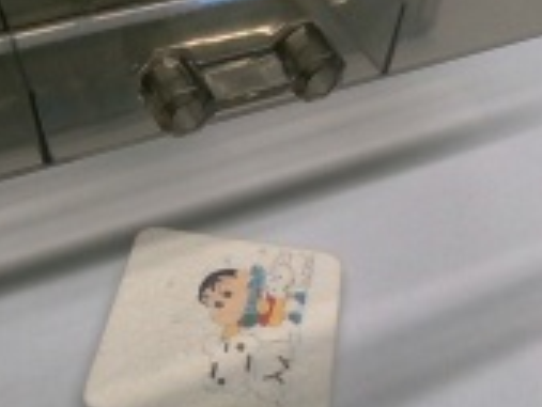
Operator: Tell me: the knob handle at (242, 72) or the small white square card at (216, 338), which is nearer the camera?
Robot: That would be the knob handle.
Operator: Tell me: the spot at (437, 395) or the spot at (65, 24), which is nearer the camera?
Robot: That would be the spot at (65, 24).
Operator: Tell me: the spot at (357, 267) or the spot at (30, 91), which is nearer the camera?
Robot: That would be the spot at (30, 91).
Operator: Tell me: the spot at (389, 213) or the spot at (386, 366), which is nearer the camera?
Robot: That would be the spot at (386, 366).
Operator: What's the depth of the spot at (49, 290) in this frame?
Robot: Around 18.7 cm.
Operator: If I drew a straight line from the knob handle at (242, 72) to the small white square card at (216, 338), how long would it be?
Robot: Around 7.6 cm, point to point.
